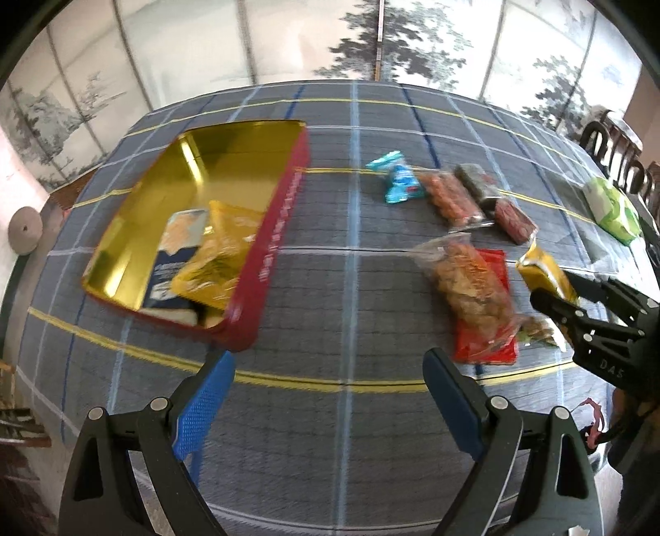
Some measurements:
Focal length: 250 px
The blue-white packet @ <173, 251> closer than the red packet @ <505, 354>? no
For my depth test, please say which of the red toffee tin @ <264, 264> and the blue candy @ <398, 177> is the farther object. the blue candy
How far is the yellow packet @ <215, 259> located from the plaid tablecloth @ <351, 288> (cm)? 10.8 cm
What's the depth to the plaid tablecloth @ <351, 288> (cm)? 19.9 cm
Does the orange pack @ <449, 198> lie beyond 40 cm of the camera? no
Is the yellow packet @ <215, 259> at less than 40 cm from the camera? yes
